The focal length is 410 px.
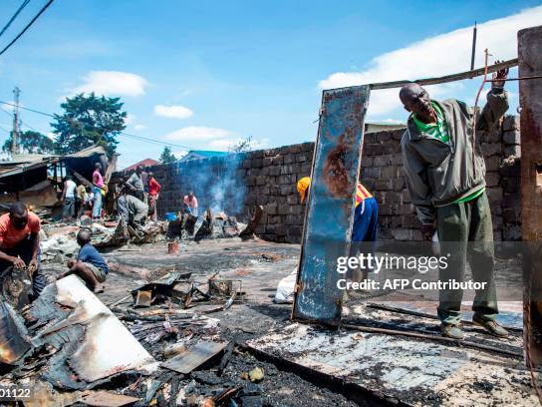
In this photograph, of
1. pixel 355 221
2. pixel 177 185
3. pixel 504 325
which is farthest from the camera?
pixel 177 185

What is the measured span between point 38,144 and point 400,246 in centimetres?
5470

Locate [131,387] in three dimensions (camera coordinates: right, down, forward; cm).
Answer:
(-95, 124, 277)

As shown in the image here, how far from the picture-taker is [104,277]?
5.80 m

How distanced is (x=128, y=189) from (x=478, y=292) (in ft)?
32.9

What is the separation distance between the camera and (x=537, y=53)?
206 cm

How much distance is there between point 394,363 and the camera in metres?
2.54

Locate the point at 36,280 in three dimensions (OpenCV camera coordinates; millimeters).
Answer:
(-3009, 990, 5239)

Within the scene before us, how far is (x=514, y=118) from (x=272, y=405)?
6.28 m

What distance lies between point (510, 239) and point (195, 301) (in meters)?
5.18

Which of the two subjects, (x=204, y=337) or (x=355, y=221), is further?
(x=355, y=221)

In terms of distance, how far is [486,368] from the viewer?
2329mm

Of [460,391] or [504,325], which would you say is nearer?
[460,391]

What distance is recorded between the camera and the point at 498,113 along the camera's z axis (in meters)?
2.94

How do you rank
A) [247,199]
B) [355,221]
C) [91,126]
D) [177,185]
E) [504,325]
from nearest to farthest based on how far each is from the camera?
[504,325] < [355,221] < [247,199] < [177,185] < [91,126]

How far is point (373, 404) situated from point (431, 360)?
521 mm

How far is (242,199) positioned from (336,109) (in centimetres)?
909

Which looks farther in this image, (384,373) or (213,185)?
(213,185)

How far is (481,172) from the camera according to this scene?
3031mm

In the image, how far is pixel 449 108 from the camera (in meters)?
3.08

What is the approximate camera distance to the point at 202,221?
11214mm

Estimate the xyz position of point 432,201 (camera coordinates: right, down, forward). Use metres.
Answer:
(1.20, -0.02, 3.03)

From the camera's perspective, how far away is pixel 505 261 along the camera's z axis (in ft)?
21.8
